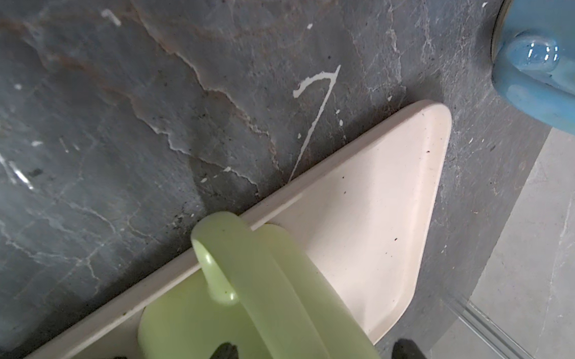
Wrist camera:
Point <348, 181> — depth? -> 188 mm.
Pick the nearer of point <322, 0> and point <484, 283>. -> Point <322, 0>.
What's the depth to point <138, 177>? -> 118 mm.
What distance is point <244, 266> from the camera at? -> 102 mm.
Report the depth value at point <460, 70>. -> 206 mm.
